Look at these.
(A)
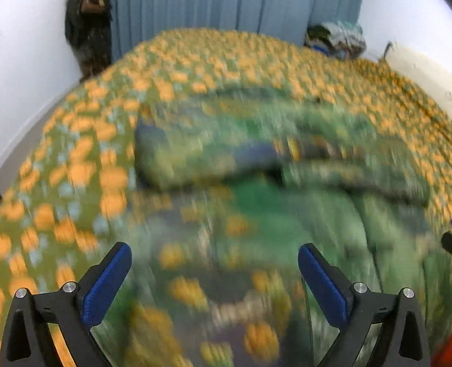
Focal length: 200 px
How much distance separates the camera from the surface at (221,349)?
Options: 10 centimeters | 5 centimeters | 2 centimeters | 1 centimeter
10 centimeters
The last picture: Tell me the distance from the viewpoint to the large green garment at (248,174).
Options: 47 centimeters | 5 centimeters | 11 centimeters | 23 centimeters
23 centimeters
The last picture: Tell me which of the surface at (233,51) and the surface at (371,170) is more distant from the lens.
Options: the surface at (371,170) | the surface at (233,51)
the surface at (233,51)
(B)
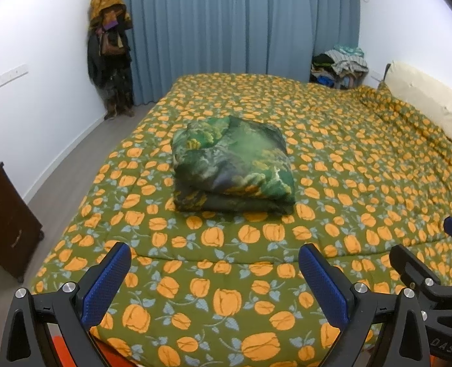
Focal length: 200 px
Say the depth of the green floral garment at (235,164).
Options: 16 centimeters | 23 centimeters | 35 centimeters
35 centimeters
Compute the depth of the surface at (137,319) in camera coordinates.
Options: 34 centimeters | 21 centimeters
21 centimeters
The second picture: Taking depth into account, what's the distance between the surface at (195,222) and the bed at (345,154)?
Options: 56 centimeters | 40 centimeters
56 centimeters
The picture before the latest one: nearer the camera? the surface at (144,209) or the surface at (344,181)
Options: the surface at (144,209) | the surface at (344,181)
the surface at (144,209)
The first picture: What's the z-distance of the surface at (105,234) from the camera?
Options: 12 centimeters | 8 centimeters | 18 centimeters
18 centimeters
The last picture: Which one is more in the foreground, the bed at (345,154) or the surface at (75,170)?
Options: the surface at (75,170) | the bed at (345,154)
the bed at (345,154)
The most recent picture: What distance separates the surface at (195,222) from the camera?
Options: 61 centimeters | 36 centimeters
36 centimeters
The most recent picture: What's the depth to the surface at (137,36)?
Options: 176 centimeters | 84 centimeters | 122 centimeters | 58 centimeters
176 centimeters
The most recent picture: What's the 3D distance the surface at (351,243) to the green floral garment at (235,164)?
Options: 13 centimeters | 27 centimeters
27 centimeters
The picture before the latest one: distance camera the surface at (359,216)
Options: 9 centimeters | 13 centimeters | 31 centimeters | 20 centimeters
20 centimeters
